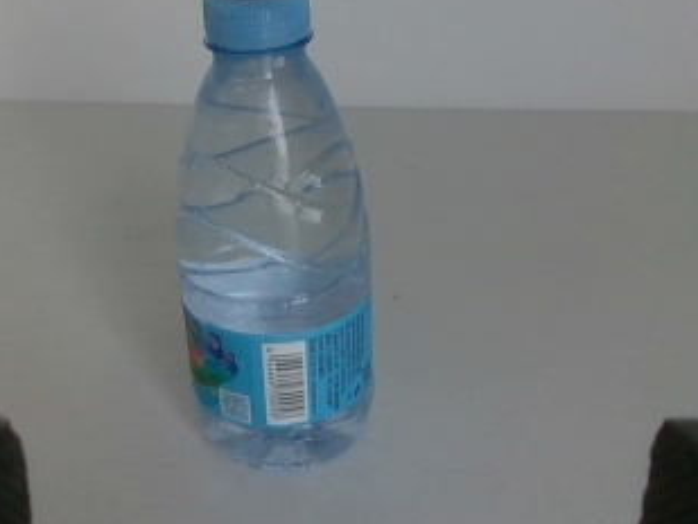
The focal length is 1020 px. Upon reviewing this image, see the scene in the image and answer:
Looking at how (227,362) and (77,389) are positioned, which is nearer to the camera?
(227,362)

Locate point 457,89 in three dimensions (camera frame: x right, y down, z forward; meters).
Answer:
(0.067, -0.107, 0.634)

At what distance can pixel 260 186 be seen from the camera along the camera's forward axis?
0.31m

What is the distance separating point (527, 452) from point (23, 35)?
425 millimetres

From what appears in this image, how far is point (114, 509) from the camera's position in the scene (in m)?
0.34

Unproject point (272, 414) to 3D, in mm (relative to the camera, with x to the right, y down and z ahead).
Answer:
(-26, 51, 340)

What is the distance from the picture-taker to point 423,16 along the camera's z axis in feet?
2.00

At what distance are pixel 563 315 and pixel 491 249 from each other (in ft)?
0.20

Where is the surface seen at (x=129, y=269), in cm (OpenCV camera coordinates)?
(-10.5, 0.4, 48.2)

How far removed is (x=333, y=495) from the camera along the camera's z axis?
1.145 feet

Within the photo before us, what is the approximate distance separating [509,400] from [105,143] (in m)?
0.33

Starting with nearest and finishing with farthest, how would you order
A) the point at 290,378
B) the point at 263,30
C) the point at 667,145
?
the point at 263,30 → the point at 290,378 → the point at 667,145

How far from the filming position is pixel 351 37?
61.8 centimetres

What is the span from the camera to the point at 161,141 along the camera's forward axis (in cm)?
61.7

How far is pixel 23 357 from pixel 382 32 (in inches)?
12.14

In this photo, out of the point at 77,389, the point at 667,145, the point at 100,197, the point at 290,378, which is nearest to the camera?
the point at 290,378

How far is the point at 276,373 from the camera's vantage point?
331 mm

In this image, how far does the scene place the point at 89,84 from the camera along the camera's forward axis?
64.1 cm

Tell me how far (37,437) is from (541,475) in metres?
0.18

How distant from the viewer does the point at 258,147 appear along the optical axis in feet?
1.01

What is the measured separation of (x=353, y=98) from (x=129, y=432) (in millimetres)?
321

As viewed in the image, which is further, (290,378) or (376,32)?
(376,32)

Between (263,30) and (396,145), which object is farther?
(396,145)
